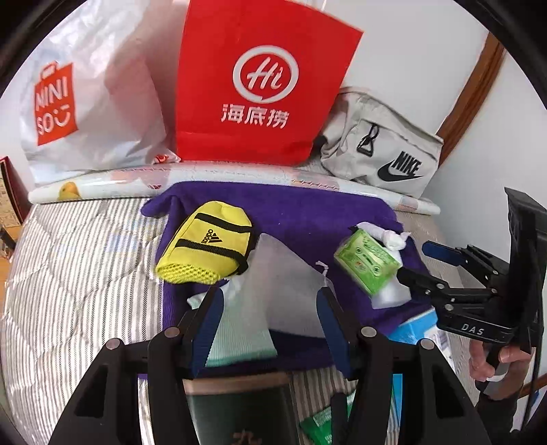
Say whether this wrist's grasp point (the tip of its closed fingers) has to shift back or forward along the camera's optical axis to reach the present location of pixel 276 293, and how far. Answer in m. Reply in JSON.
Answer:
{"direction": "forward", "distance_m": 0.043}

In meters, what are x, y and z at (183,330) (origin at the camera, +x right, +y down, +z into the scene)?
(-0.036, 0.038, 0.076)

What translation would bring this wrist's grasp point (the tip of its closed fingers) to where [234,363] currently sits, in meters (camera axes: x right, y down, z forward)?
(-0.025, 0.056, 0.001)

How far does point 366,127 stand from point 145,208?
0.367 metres

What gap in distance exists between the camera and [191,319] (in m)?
0.083

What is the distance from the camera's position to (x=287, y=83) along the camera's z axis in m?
0.223

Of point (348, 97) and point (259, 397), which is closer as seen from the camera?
point (259, 397)

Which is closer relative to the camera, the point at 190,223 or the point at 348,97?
the point at 190,223

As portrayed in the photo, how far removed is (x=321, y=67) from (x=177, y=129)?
220mm

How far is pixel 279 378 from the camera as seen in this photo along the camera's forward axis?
12.4 centimetres

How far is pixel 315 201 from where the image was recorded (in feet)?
0.955

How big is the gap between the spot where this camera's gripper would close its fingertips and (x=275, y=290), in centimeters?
4.5

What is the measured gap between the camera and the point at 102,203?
0.219 metres

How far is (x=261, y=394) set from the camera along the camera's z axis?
0.113 meters

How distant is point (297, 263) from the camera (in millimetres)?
210

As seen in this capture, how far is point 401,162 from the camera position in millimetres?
333

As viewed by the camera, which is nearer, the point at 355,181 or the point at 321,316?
the point at 321,316

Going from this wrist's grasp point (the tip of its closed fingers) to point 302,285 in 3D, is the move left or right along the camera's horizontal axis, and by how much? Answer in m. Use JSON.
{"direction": "right", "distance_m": 0.032}

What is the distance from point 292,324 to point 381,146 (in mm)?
335

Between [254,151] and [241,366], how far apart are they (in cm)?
29.1

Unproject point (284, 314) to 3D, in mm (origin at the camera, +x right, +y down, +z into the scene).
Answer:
(12, 63, 165)

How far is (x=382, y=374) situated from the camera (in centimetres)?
5.1

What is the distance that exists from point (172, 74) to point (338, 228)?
0.334 metres

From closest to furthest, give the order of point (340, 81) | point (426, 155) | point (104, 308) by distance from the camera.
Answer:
1. point (104, 308)
2. point (340, 81)
3. point (426, 155)

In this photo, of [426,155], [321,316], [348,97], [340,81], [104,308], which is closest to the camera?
[321,316]

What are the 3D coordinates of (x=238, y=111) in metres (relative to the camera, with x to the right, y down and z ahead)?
(-0.043, -0.173, 0.248)

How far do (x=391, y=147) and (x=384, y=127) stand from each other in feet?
0.135
